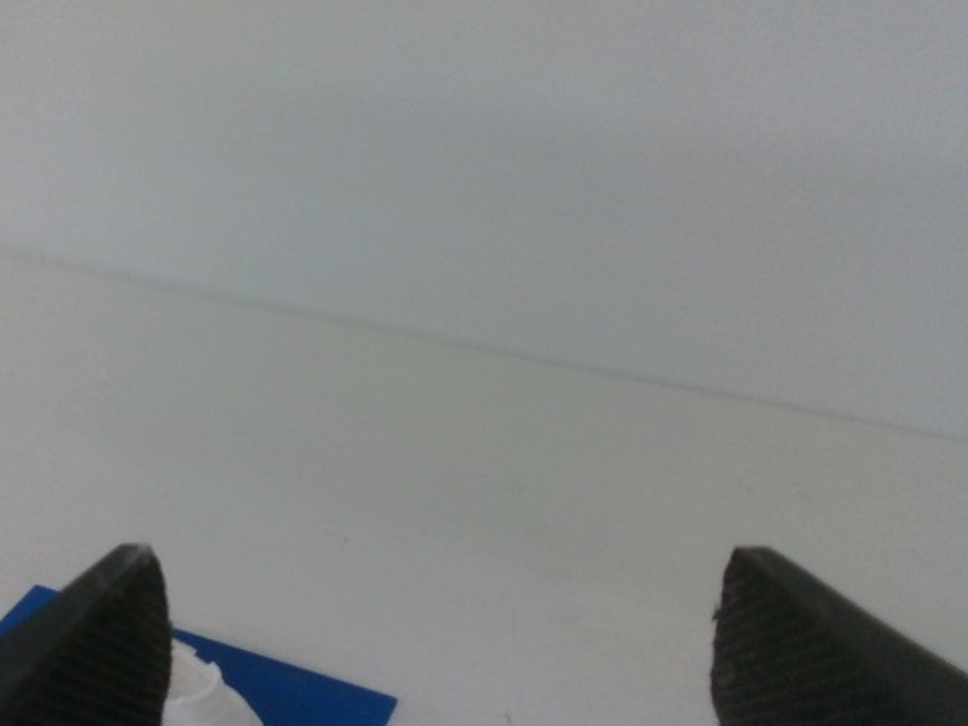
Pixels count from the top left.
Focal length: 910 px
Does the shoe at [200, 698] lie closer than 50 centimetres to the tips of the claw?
Yes.
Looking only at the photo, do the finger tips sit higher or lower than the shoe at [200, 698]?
Higher.
